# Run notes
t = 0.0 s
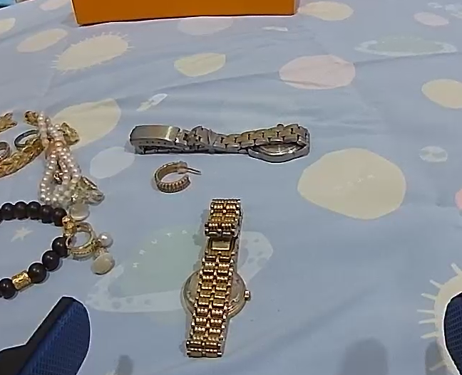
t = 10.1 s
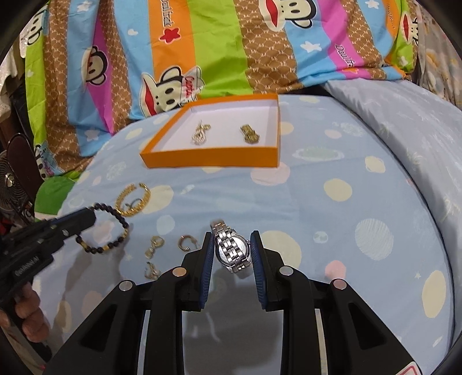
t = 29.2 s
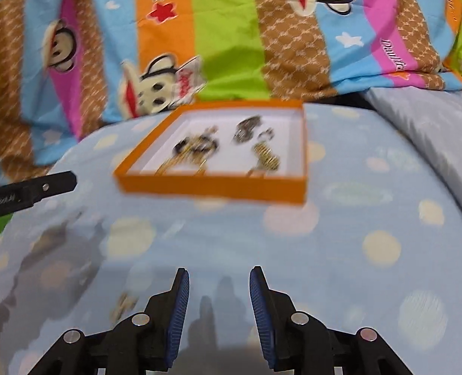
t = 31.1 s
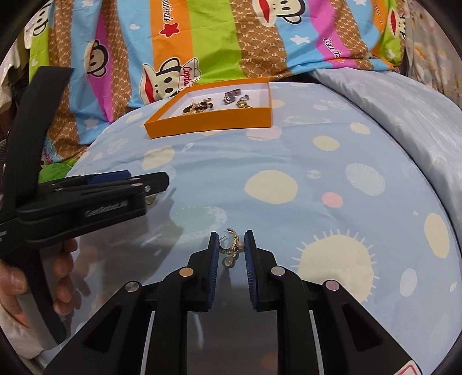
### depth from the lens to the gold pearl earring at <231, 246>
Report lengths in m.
0.125 m.

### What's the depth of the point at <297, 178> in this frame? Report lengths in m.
0.165 m.

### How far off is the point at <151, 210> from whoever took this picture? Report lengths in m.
0.170 m.

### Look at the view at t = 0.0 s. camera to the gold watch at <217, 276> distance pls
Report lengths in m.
0.161 m.

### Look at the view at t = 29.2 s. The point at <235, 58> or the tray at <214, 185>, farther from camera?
The point at <235, 58>.

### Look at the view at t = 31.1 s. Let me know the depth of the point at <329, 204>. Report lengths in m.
0.140 m.

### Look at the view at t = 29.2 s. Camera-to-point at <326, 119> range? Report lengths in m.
0.348 m.

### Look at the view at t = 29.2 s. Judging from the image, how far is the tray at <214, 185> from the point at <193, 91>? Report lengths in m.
0.340 m.

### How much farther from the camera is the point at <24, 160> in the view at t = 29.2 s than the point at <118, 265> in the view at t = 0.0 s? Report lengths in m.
0.281 m.

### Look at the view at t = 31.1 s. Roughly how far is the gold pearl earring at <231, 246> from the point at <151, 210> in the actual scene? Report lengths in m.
0.096 m.

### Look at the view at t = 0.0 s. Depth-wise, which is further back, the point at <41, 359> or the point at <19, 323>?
The point at <19, 323>.

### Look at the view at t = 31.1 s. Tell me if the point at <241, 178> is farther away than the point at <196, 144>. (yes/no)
No.

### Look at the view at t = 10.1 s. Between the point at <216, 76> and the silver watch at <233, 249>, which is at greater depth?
The point at <216, 76>.

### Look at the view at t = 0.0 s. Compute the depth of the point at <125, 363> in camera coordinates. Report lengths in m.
0.143 m.

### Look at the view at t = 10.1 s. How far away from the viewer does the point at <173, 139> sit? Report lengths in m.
0.321 m.

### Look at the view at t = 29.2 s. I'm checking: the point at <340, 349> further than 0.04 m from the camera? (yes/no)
Yes.

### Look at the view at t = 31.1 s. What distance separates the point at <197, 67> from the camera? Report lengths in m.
0.453 m.

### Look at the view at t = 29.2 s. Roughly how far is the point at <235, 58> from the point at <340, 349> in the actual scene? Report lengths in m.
0.516 m.

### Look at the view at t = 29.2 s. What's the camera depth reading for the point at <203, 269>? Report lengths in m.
0.167 m.

